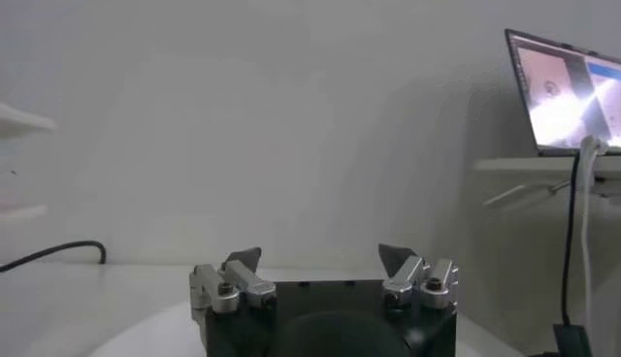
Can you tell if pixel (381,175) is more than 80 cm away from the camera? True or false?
False.
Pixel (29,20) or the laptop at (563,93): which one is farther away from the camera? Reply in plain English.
Of the two, pixel (29,20) and the laptop at (563,93), the farther is the laptop at (563,93).
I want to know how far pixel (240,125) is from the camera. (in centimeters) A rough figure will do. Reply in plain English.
The z-distance from the camera to pixel (240,125) is 52 cm.
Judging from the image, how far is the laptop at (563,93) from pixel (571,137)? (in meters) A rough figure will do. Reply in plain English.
Measured in 3D, the distance from the laptop at (563,93) to pixel (571,137) is 0.09 m.
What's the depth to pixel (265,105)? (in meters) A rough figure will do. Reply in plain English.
From where the picture was taken, pixel (265,105) is about 0.53 m away.
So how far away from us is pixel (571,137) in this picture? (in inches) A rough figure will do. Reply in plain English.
The camera is separated from pixel (571,137) by 21 in.
